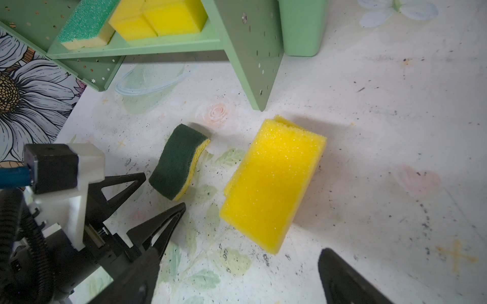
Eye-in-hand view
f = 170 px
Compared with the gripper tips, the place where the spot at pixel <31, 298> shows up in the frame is lower.
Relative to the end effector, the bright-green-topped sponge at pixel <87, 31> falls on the left.
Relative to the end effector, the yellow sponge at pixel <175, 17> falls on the left.
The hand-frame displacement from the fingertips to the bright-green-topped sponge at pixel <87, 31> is 23.2 cm to the left, 13.8 cm up and 26.3 cm forward.
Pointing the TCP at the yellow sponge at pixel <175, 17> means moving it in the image up.
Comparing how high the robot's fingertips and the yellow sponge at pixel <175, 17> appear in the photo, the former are lower.
